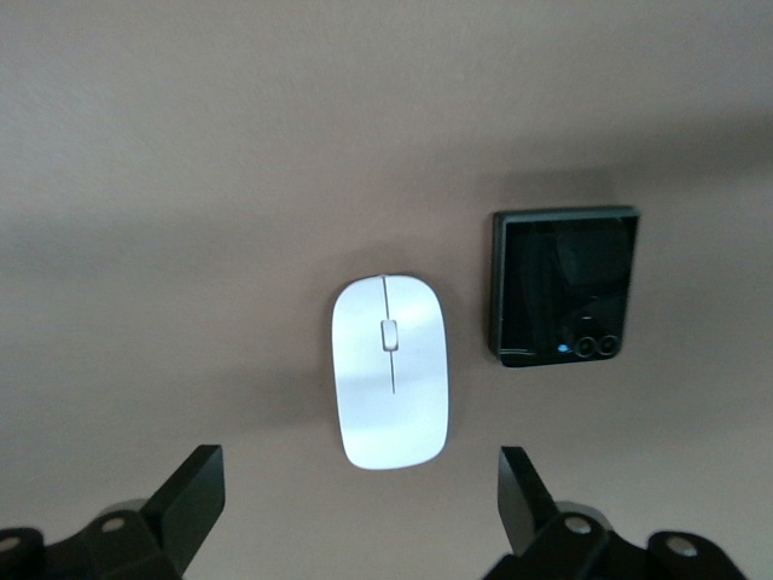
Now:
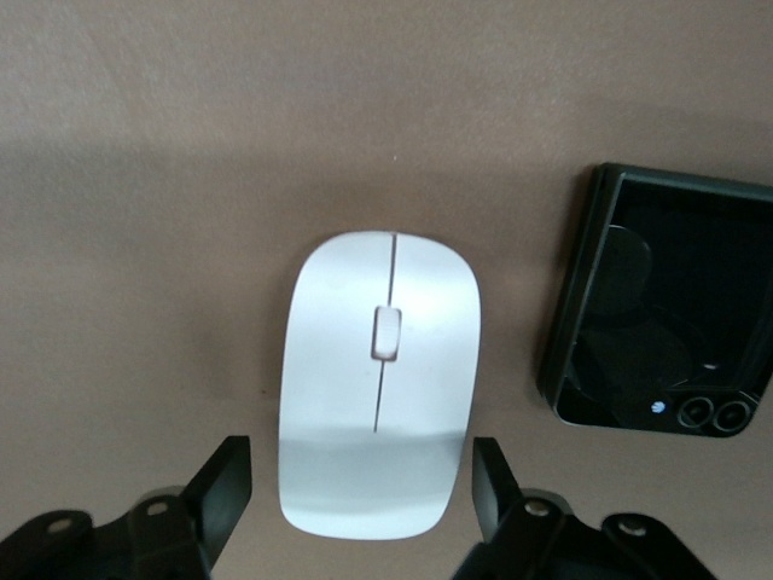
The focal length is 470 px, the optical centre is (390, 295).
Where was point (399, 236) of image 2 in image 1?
[386, 277]
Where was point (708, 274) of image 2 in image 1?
[570, 265]
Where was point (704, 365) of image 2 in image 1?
[583, 317]
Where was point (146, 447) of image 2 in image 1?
[253, 434]
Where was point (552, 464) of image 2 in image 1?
[509, 397]
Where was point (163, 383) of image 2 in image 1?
[258, 391]
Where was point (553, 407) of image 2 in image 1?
[499, 361]
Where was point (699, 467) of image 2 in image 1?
[603, 381]
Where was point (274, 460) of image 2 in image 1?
[334, 428]
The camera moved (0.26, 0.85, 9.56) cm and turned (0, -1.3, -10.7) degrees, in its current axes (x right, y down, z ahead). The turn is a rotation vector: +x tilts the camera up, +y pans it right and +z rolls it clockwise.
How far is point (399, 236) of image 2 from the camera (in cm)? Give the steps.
Match in image 1: (386, 277)
Lens distortion: small
Corrected for the turn = (386, 277) rotated by (0, 1.3, 10.7) degrees = (400, 278)
Parallax in y = 278 - 236 = 42 px
Pixels from centre = 278 - 295 = -17 px
Depth = (focal length * move down - pixels from centre * move ahead) / parallax = (470 * 0.85 - (-17) * 9.56) / 42 = (399.5 - (-162.52)) / 42 = 562.02 / 42 = 13.4 cm
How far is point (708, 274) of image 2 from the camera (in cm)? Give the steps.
Match in image 1: (570, 265)
Lens distortion: small
Corrected for the turn = (570, 265) rotated by (0, 1.3, 10.7) degrees = (585, 300)
Parallax in x = 585 - 708 = -123 px
Pixels from centre = 585 - 390 = 195 px
Depth = (focal length * move right - pixels from centre * move ahead) / parallax = (470 * 0.26 - 195 * 9.56) / (-123) = (122.2 - 1864.2) / (-123) = -1742 / (-123) = 14.2 cm
